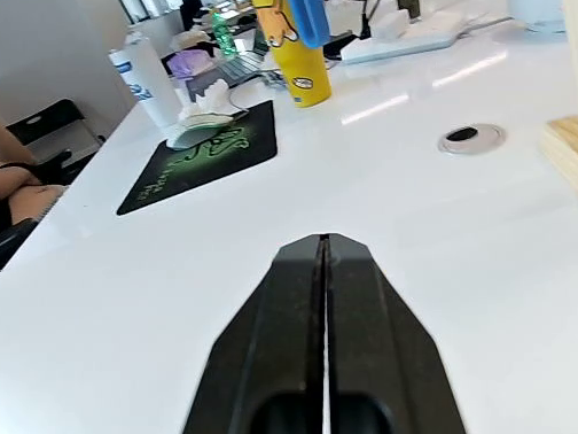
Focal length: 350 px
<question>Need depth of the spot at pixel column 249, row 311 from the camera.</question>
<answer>6.8 cm</answer>
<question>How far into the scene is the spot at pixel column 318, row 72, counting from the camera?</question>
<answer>56.3 cm</answer>
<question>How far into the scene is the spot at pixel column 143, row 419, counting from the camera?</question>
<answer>22.1 cm</answer>
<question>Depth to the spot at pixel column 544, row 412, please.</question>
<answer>13.9 cm</answer>
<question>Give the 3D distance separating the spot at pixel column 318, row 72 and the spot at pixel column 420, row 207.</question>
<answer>36.9 cm</answer>
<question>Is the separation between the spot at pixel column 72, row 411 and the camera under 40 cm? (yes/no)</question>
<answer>yes</answer>
